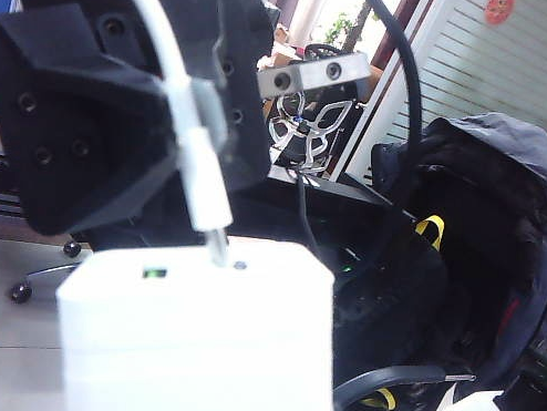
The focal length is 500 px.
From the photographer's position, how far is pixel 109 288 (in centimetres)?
7.6

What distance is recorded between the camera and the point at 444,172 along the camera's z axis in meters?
1.109

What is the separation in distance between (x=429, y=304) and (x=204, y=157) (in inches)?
39.80

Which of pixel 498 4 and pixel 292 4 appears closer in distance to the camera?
pixel 498 4

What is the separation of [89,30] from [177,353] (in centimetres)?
11.4

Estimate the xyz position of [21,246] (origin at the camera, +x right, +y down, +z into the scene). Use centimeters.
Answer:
(-84.0, 13.7, 166.1)

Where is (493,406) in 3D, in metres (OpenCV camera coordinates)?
(0.275, 0.251, 0.638)

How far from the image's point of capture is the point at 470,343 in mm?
1074

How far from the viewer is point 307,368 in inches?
3.22

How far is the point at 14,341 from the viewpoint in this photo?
1.319 meters

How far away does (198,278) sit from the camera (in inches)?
3.24

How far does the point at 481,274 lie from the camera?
1.038 meters

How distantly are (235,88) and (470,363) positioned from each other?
106.1 cm

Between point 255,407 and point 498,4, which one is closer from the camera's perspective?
point 255,407

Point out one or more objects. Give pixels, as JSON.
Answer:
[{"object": "Type-C charging cable", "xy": [186, 108]}]

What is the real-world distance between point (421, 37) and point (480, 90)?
0.965 feet

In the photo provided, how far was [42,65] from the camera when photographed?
14.1 cm

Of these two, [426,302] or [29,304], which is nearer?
[426,302]
